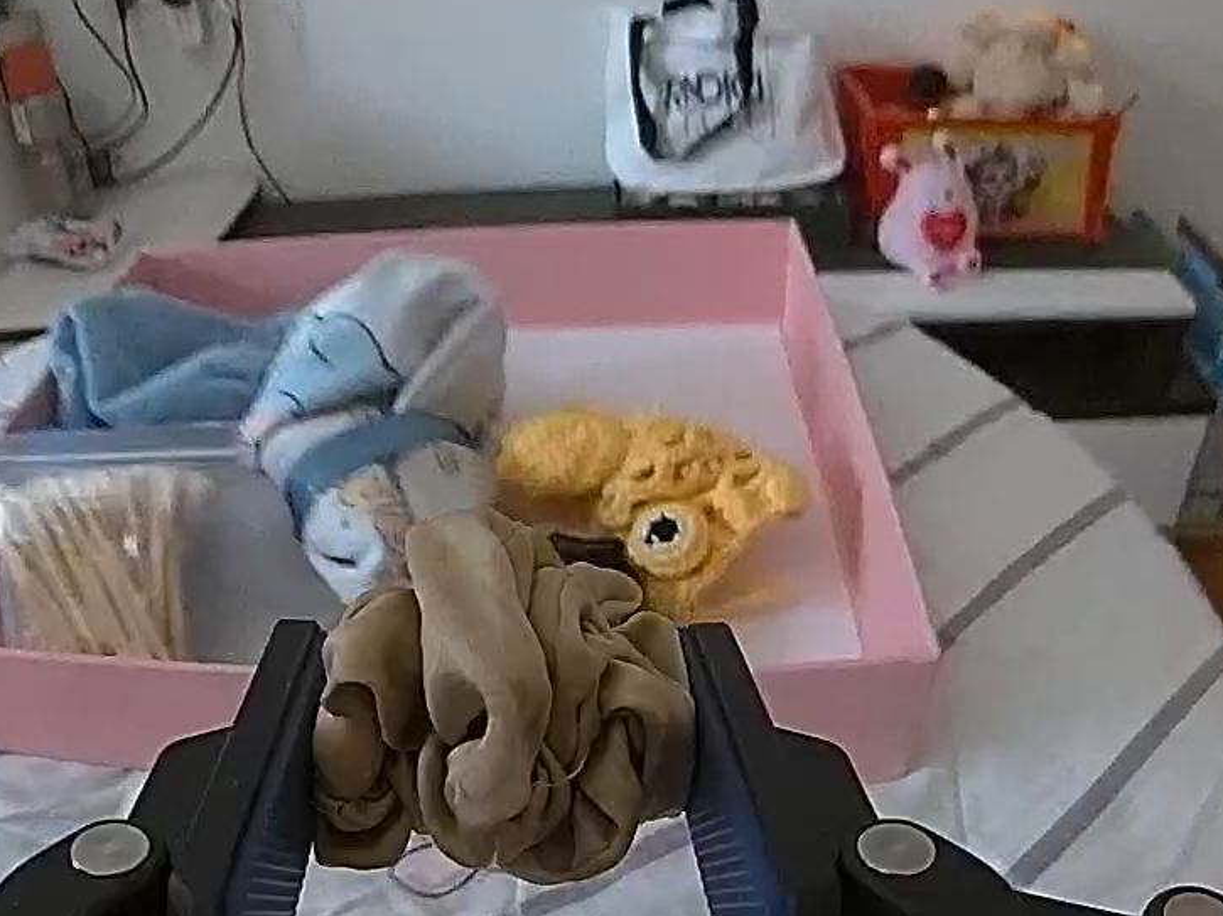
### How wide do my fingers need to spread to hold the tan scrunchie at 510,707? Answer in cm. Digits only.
3.8

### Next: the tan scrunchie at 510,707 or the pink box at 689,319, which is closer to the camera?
tan scrunchie

